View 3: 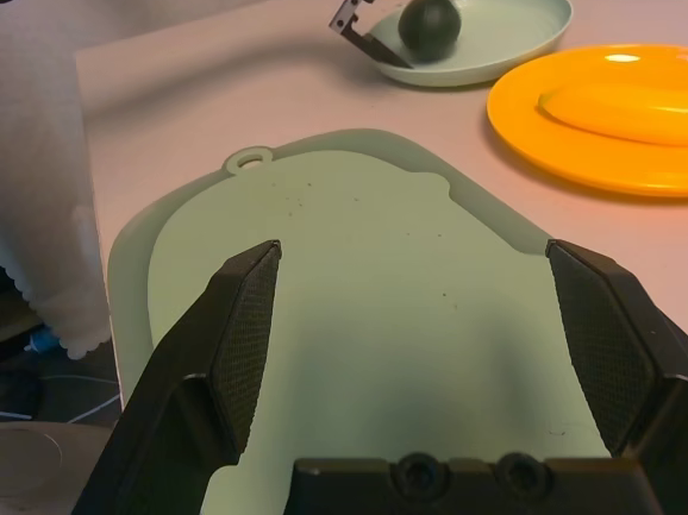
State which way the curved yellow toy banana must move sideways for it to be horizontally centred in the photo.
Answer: left
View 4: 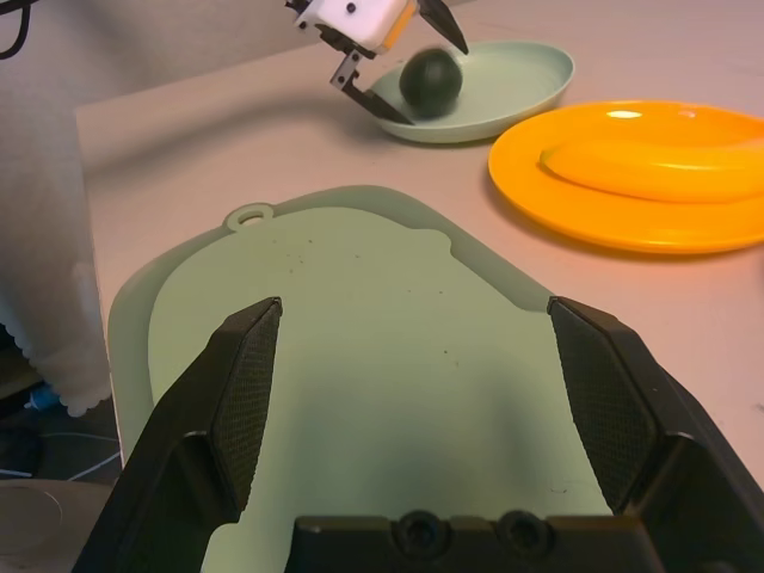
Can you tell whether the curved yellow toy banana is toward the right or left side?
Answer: right
